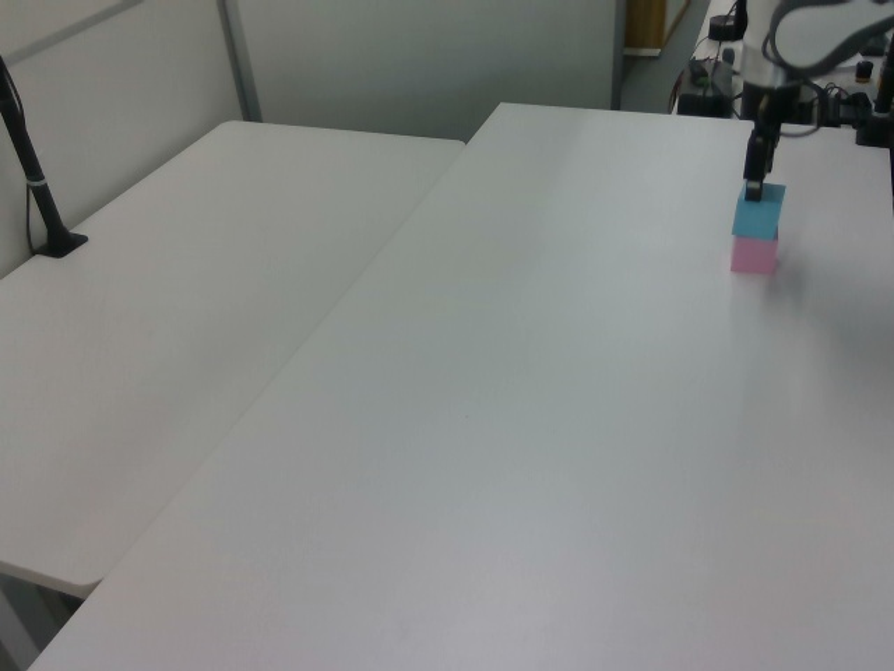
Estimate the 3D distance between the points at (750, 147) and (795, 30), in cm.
21.1
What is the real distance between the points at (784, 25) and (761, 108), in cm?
18.4
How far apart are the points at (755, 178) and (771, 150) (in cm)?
4.9
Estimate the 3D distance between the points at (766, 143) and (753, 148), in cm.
1.7
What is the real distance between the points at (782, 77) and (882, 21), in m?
0.198
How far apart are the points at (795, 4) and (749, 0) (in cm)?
13.4
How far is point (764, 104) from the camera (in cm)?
115.2
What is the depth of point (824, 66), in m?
0.986
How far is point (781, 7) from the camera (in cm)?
99.7
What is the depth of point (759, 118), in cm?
116.8
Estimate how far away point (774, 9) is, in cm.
106.9
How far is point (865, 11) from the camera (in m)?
0.927
